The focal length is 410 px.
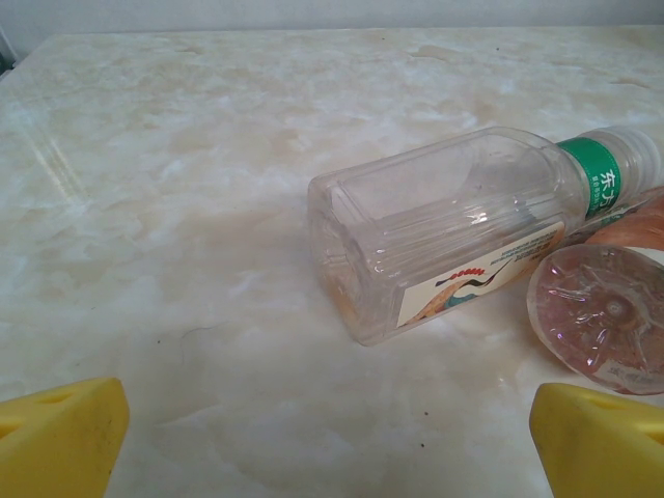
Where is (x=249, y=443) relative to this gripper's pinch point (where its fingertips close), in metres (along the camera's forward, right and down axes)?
(0.053, -0.028, 0.035)

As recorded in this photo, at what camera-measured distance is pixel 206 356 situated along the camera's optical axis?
0.169m

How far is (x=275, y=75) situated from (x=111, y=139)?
0.137m

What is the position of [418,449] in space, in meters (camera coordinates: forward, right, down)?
(0.144, 0.033, 0.070)

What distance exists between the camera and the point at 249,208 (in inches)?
9.01

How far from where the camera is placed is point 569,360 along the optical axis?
15.1cm

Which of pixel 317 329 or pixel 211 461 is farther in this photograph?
pixel 317 329

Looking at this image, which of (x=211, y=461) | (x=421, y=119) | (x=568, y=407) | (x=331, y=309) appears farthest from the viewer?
(x=421, y=119)

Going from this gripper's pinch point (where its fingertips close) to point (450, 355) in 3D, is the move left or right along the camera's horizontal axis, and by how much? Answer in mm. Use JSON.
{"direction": "right", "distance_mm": 51}

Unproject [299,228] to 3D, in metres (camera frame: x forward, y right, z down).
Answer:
(0.217, -0.014, -0.013)

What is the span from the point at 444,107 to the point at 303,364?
0.222 metres

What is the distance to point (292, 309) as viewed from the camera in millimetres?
184

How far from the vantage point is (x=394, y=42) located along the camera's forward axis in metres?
0.372

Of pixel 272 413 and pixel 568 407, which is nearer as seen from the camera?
pixel 568 407

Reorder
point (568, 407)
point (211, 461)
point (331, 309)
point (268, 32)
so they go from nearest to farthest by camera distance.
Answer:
point (568, 407) → point (211, 461) → point (331, 309) → point (268, 32)

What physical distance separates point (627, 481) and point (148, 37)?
45.7cm

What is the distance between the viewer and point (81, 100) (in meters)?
0.311

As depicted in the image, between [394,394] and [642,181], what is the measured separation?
0.147 metres

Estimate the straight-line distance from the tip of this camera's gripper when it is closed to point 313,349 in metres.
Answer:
0.078

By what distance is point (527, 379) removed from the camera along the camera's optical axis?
16.1cm

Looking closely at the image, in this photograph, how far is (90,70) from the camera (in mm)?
344

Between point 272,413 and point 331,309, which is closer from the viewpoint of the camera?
point 272,413

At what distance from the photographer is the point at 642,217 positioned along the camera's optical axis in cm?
13.4

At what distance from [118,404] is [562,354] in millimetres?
150

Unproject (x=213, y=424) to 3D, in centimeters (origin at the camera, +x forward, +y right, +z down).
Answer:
(15.1, -4.2, 6.4)

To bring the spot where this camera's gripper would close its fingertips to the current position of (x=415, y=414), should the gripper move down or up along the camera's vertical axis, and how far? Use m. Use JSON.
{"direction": "down", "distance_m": 0.026}

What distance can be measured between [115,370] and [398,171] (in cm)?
14.5
